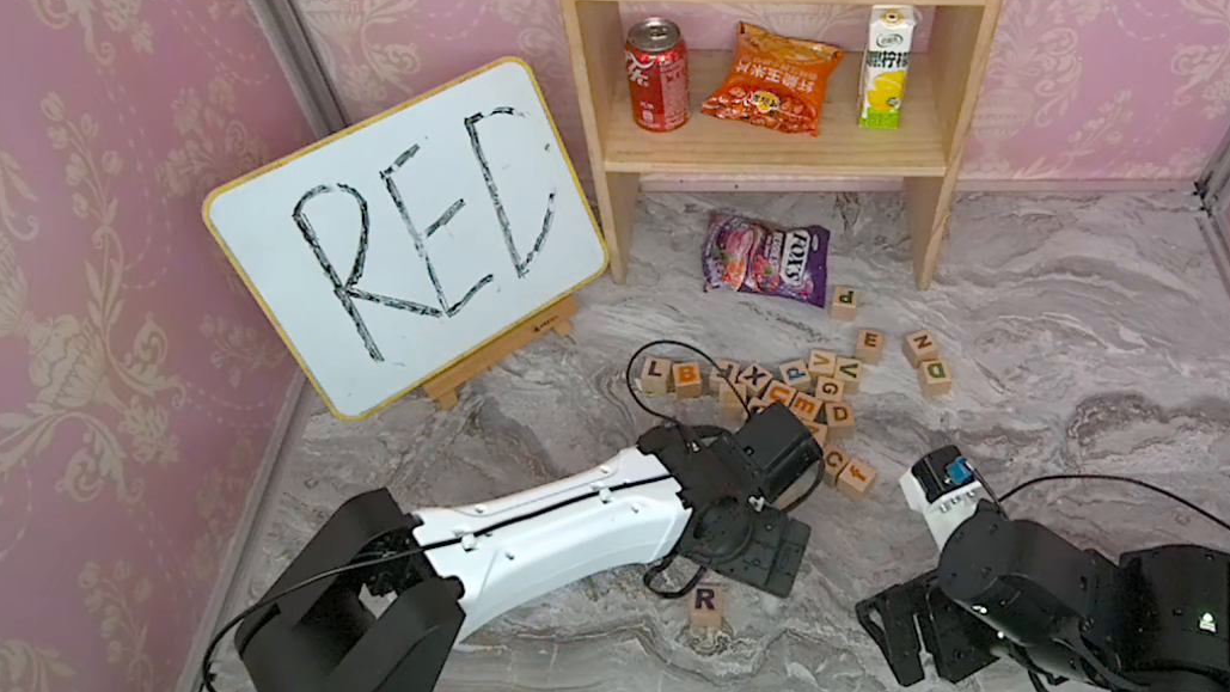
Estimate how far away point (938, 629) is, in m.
0.603
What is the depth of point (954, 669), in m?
0.602
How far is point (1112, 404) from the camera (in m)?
1.012
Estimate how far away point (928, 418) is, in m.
1.007
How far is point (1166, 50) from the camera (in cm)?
109.1
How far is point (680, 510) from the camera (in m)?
0.577
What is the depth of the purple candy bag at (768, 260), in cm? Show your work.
Physical span ≈ 16.4 cm
Edge pixels: (705, 252), (830, 267)
Apparent span = sqrt((830 - 705)^2 + (267 - 252)^2) = 126 px
Focal length ≈ 890 px
Distance from the camera = focal length * physical span / apparent span = 890 * 16.4 / 126 = 115.8 cm
